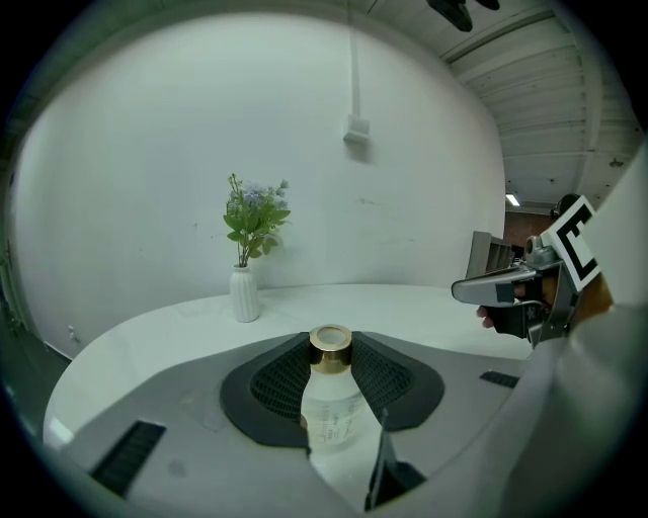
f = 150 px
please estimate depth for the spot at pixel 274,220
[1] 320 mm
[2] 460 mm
[1]

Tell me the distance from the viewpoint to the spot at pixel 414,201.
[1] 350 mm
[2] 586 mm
[2]

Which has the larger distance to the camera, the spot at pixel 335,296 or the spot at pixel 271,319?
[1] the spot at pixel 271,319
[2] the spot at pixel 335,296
[2]

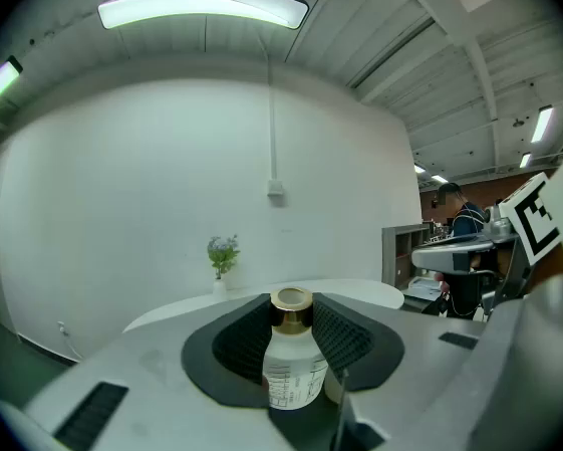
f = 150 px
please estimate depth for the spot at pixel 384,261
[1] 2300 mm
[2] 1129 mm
[2]

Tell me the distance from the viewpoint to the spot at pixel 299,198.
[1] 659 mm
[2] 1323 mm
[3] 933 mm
[3]

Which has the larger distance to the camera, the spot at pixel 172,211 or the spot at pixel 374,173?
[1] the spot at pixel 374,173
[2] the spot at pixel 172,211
[1]

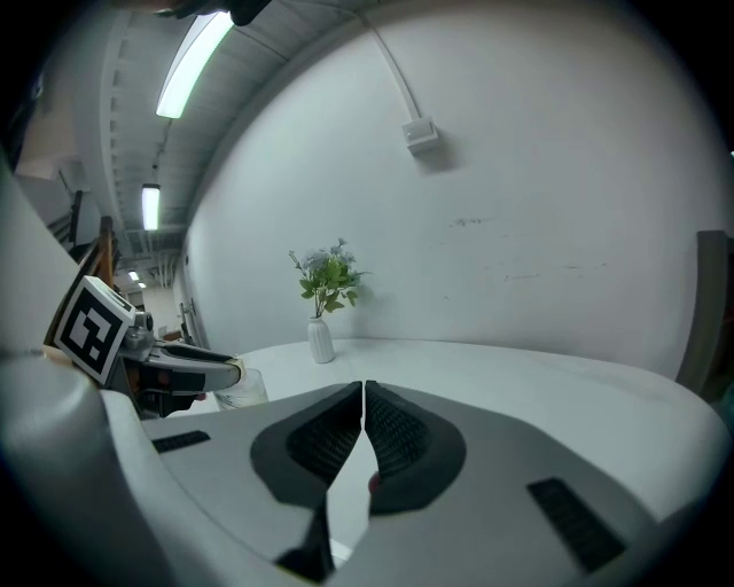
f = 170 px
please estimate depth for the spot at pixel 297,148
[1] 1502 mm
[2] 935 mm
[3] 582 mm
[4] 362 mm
[3]

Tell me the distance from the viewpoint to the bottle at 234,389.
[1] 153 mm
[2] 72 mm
[1]

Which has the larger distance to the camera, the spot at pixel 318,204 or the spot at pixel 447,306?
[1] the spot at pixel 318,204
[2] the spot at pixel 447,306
[1]

